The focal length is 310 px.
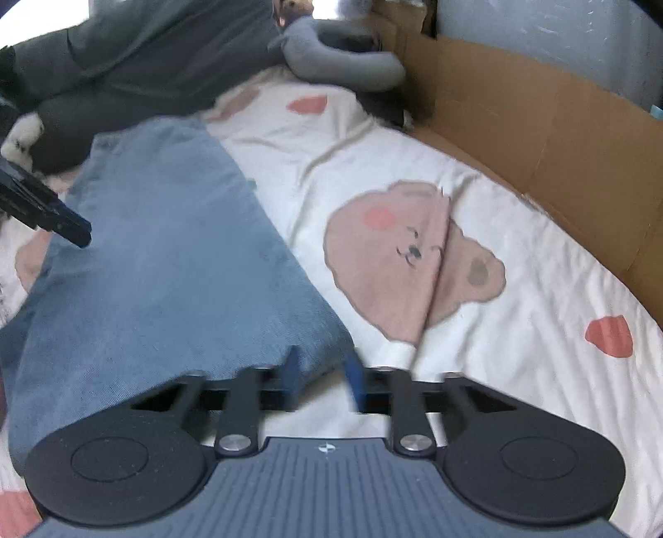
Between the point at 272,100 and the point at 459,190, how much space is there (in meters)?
0.394

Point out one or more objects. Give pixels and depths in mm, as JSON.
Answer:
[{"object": "jeans", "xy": [165, 269], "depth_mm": 256}, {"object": "grey plush toy", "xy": [340, 66], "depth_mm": 509}]

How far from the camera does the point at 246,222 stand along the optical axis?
0.942 ft

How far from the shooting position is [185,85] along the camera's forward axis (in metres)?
0.554

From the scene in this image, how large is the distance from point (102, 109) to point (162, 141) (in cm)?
34.1

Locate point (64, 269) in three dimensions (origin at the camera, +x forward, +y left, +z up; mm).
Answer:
(249, 295, 11)

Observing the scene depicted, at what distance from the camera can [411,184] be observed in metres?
0.370

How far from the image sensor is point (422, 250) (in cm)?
28.4

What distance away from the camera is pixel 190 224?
0.297 m

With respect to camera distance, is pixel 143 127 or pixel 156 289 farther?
pixel 143 127

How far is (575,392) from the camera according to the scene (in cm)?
17.7

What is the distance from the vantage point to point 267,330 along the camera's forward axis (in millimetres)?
203

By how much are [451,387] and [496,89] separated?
530 mm

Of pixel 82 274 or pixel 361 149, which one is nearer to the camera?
pixel 82 274

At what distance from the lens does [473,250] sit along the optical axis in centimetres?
29.0

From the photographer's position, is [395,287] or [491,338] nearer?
[491,338]

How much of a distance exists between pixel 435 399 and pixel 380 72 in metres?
0.644

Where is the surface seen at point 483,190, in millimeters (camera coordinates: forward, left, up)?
(368, -214, 122)
